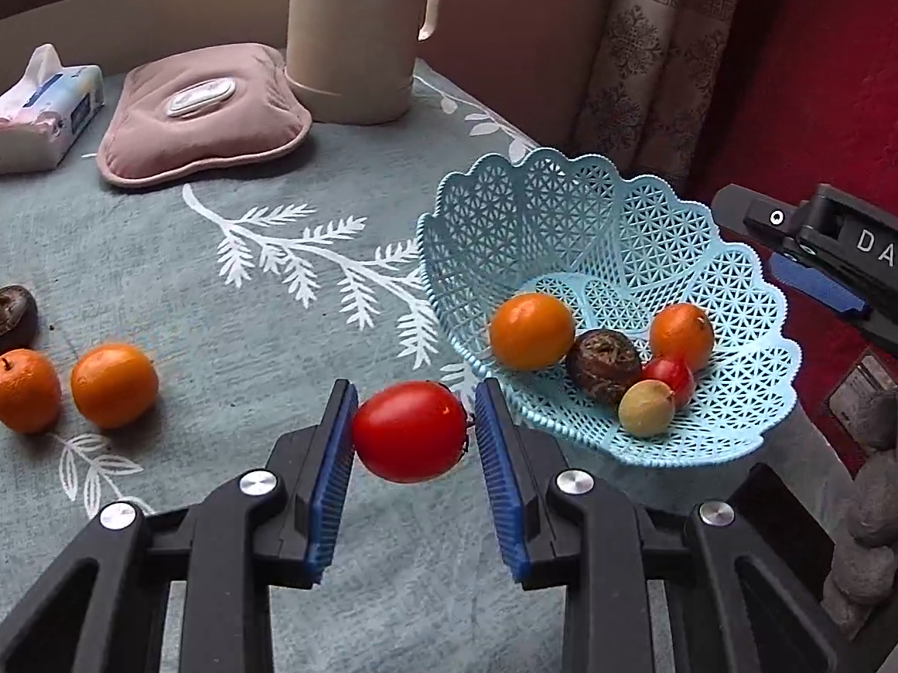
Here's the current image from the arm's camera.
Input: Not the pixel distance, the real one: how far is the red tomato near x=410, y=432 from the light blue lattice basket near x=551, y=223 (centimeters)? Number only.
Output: 22.4
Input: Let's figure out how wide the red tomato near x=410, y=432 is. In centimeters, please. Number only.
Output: 2.8
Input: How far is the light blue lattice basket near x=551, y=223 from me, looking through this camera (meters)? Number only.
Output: 0.299
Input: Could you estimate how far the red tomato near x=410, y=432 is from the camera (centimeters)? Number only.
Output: 10.5
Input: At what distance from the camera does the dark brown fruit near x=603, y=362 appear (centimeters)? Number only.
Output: 21.0
